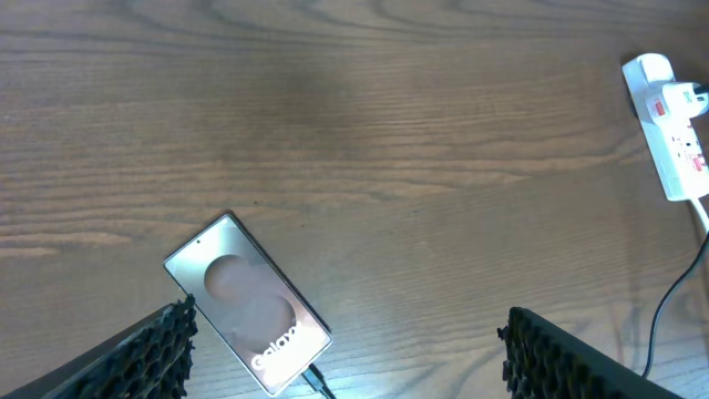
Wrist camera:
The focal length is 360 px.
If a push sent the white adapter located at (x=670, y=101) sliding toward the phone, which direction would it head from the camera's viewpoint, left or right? Left.
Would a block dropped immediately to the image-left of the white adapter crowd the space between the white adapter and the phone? Yes.
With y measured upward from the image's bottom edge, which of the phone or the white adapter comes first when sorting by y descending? The white adapter.
